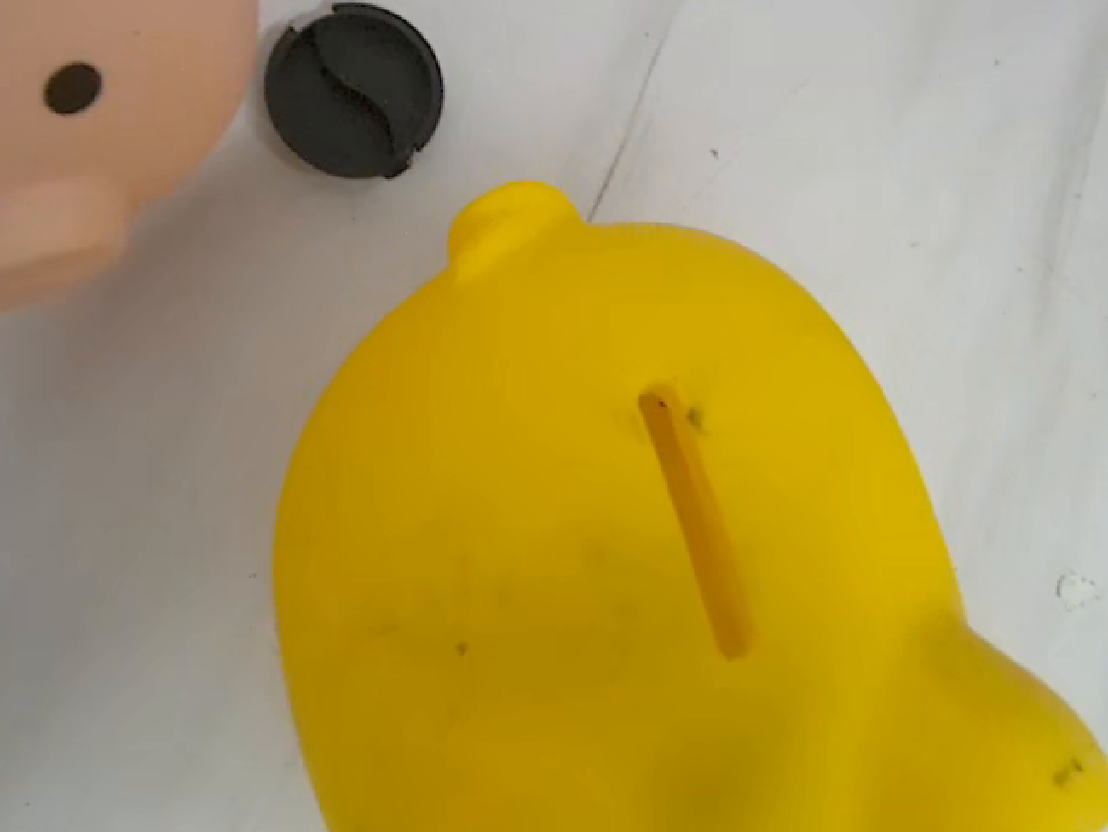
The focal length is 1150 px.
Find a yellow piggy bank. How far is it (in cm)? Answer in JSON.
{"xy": [670, 735], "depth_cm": 12.7}
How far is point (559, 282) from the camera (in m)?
0.152
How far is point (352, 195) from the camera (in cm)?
23.7
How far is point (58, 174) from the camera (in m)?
0.163
